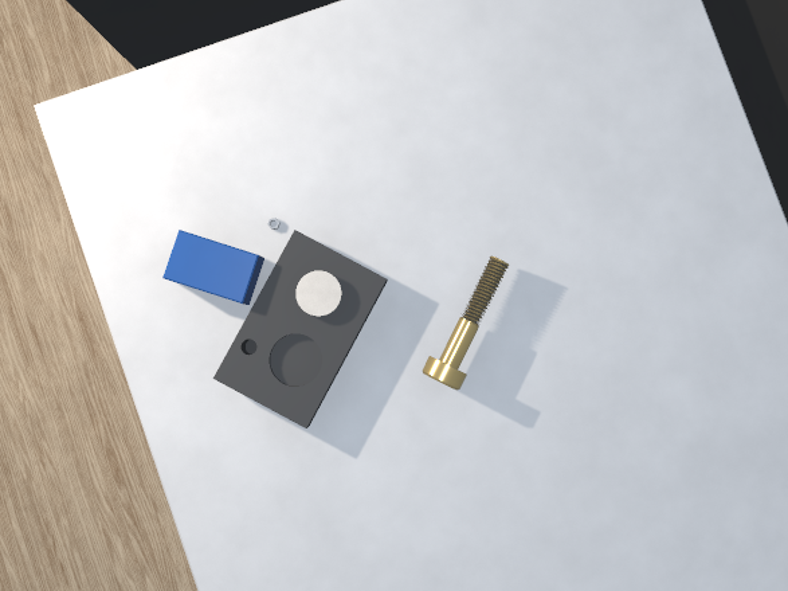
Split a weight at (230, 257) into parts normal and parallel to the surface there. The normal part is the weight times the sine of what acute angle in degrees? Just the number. 90
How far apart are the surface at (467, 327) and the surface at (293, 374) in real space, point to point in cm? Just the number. 16
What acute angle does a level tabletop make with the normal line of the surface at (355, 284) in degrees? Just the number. 90
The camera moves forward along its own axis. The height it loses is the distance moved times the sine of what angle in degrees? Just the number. 88
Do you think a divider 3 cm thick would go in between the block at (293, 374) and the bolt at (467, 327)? Yes.
